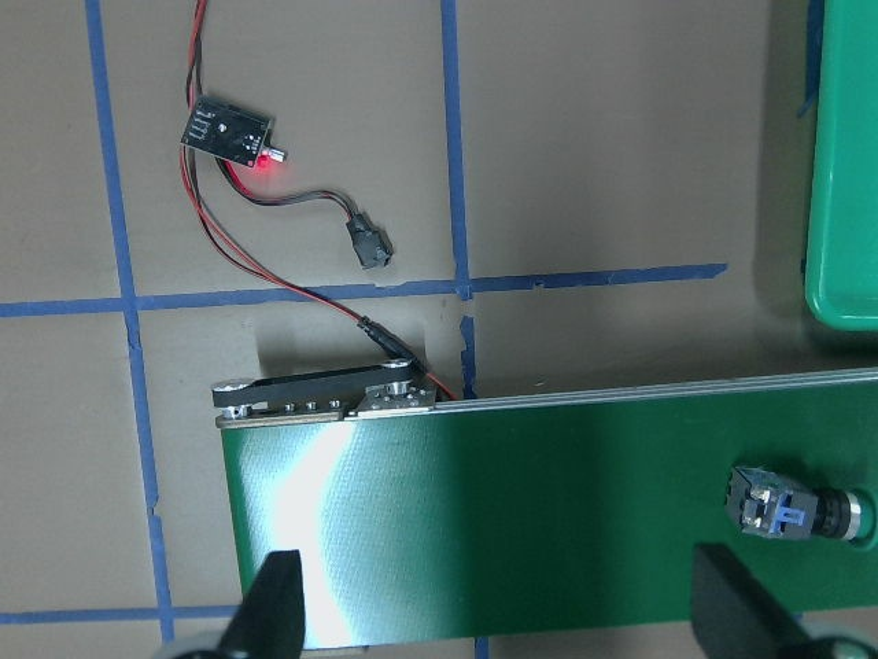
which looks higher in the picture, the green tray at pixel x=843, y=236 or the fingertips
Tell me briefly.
In the picture, the green tray at pixel x=843, y=236 appears higher than the fingertips.
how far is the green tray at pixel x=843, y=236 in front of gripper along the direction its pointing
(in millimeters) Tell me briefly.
Approx. 296 millimeters.
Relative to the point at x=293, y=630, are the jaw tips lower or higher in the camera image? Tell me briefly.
In the camera image, the jaw tips appear higher than the point at x=293, y=630.
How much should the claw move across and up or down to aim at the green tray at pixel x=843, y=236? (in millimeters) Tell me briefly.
Shift it 264 millimeters to the right and 91 millimeters up.
